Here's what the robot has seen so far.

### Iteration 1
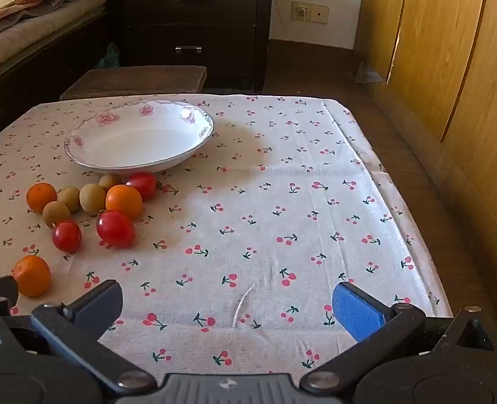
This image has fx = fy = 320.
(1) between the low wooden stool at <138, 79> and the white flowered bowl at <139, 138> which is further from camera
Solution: The low wooden stool.
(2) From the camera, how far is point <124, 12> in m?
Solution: Around 0.915 m.
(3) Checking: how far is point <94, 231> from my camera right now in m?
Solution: Around 0.278 m.

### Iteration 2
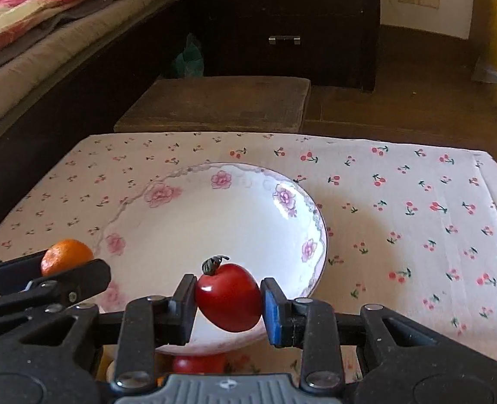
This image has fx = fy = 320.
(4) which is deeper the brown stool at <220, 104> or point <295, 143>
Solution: The brown stool at <220, 104>.
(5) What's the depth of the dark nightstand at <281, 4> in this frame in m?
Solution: Around 0.777 m.
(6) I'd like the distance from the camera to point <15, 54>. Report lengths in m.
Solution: Around 0.359 m.

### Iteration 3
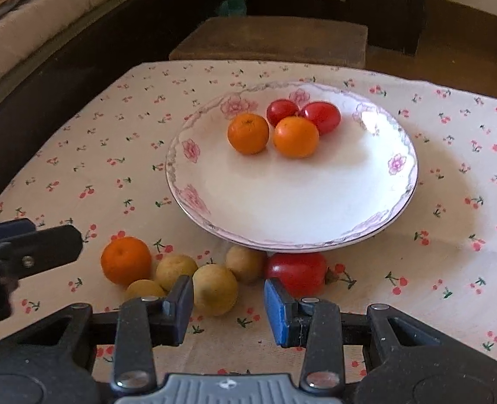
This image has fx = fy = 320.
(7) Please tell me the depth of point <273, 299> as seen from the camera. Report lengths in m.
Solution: Around 0.117 m.
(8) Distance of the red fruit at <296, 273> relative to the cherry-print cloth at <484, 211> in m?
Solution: Around 0.170 m.
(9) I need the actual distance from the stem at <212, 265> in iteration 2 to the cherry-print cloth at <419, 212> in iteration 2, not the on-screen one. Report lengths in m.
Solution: Around 0.225 m.
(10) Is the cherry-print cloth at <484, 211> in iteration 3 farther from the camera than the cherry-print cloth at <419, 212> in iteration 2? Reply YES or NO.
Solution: NO.

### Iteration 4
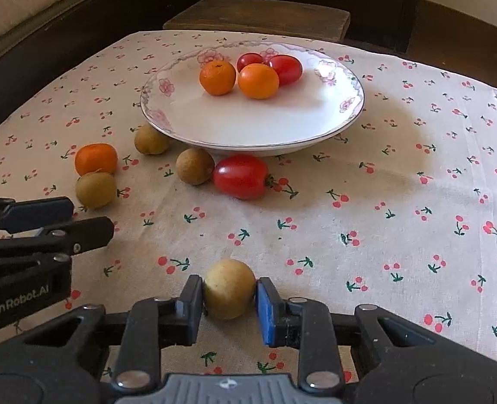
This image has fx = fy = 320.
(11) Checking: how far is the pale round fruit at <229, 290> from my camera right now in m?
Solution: Around 0.132 m.
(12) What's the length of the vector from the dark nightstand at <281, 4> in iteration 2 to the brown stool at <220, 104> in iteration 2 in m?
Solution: Around 0.543 m.
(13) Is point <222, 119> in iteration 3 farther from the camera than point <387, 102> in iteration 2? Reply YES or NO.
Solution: NO.
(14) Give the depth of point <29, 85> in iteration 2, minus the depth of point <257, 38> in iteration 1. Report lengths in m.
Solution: -0.639 m.
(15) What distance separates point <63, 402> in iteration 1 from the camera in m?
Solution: Around 0.041 m.
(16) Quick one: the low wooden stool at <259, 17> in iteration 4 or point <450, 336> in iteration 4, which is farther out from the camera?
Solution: The low wooden stool at <259, 17> in iteration 4.
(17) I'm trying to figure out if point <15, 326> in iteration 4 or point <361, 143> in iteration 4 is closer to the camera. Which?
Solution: Point <15, 326> in iteration 4.
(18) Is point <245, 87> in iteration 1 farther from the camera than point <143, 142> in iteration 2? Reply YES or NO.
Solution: YES.
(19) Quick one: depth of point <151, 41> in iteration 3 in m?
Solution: Around 0.531 m.
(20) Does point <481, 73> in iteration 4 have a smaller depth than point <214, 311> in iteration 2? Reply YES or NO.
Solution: NO.
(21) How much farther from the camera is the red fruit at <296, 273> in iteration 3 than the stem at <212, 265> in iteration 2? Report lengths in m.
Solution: 0.044 m.
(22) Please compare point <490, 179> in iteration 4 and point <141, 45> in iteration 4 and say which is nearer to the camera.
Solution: Point <490, 179> in iteration 4.
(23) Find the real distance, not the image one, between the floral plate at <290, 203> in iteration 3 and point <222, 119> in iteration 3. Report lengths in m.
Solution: Around 0.104 m.
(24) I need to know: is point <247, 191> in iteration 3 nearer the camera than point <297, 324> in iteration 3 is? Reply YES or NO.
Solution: NO.
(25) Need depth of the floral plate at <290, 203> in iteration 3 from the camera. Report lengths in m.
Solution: Around 0.231 m.
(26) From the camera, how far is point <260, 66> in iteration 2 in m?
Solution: Around 0.934 m.
